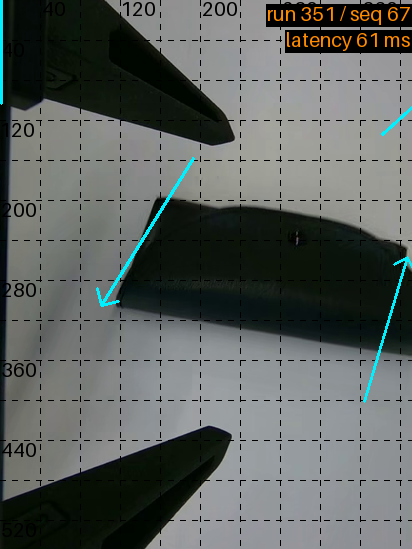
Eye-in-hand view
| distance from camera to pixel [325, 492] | 23.0 cm |
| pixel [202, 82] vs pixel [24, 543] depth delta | 20.8 cm |
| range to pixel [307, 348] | 24.7 cm |
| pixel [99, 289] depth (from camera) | 22.7 cm |
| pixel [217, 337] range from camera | 23.5 cm |
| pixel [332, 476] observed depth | 23.3 cm |
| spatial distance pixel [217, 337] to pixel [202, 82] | 20.1 cm |
